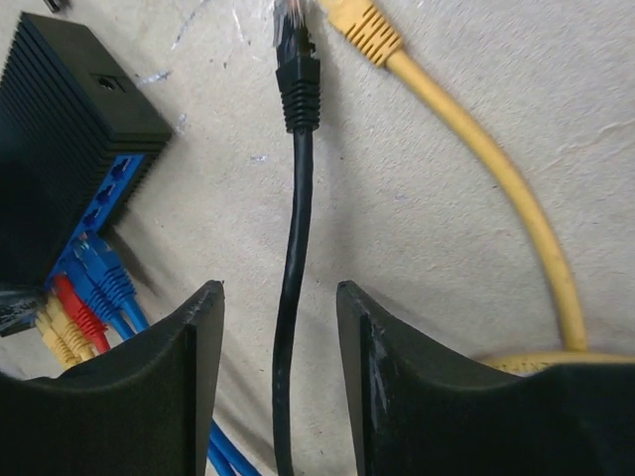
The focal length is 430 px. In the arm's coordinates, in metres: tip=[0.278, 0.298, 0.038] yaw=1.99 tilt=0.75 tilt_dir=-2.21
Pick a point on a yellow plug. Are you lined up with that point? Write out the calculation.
Yellow plug: at (67, 329)
Going straight down, the gripper lands at: (281, 318)
Offset right in the image ≈ -0.116 m
Offset up in the image ≈ -0.025 m
Image right, in the arm's axes = (cos(yaw), sin(yaw)) = (cos(1.99), sin(1.99)) = (-0.407, 0.913)
Image up, in the arm's axes = (-sin(yaw), cos(yaw)) = (-0.913, -0.407)
Move = offset right × image right + offset up × image up = -0.116 × (-0.407, 0.913) + (-0.025) × (-0.913, -0.407) = (0.070, -0.096) m
New position = tip + move = (0.278, 0.298) + (0.070, -0.096) = (0.348, 0.202) m
Length of the move = √(0.070² + (-0.096)²) = 0.119 m
Lined up (within 0.02 m)? 0.119 ≥ 0.02, so no
